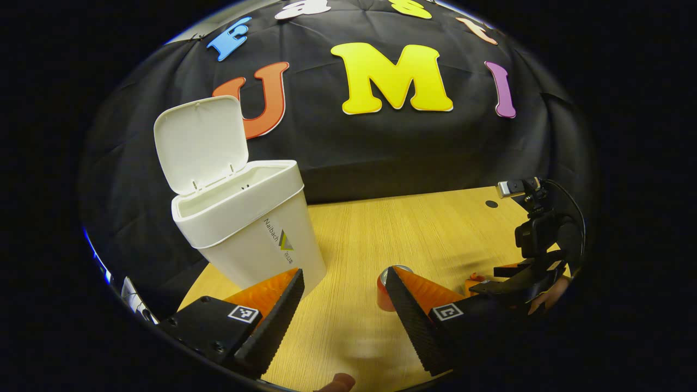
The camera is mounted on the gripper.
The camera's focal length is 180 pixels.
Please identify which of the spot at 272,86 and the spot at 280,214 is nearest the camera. the spot at 280,214
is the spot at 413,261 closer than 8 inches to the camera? no
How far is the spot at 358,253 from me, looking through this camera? approximately 17.5 inches
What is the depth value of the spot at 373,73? approximately 14.5 inches
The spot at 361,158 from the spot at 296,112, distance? approximately 10.2 inches
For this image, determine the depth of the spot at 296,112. approximately 17.5 inches
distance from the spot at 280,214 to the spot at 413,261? approximately 13.1 inches
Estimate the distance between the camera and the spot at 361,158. approximately 20.7 inches
